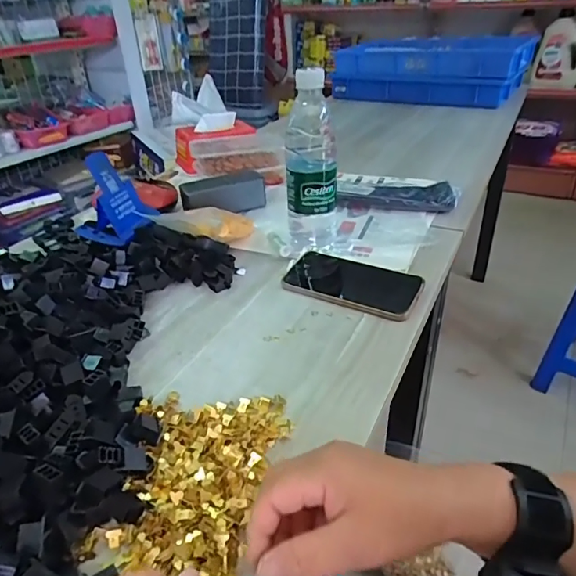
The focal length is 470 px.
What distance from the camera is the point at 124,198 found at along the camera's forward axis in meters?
0.640

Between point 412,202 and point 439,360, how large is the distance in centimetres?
94.4

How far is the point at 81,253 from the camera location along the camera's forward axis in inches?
23.13

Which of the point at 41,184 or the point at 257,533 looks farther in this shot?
the point at 41,184

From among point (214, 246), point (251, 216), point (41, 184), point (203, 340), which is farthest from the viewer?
point (41, 184)

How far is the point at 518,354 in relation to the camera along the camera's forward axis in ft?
4.970

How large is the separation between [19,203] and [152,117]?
73.7 centimetres

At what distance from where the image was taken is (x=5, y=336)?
0.432 metres

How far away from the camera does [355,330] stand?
1.654 feet

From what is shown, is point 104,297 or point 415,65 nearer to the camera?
point 104,297

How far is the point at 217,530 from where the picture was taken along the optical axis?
12.29 inches

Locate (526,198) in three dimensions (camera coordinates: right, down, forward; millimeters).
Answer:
(1180, -444, 2345)

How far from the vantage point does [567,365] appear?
4.232 ft

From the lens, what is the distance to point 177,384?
0.452 meters

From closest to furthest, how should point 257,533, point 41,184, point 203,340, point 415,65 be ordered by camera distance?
1. point 257,533
2. point 203,340
3. point 415,65
4. point 41,184

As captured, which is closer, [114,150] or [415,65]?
[415,65]

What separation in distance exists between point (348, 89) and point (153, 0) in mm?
1288

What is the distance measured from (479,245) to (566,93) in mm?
912

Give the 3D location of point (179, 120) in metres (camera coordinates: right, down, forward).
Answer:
(-0.501, -0.772, 2.188)

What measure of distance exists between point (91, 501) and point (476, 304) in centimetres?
162.4

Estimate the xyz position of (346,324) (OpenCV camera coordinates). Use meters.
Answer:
(0.063, 0.039, 0.512)

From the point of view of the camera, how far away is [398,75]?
1.399m

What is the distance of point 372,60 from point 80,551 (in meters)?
1.451
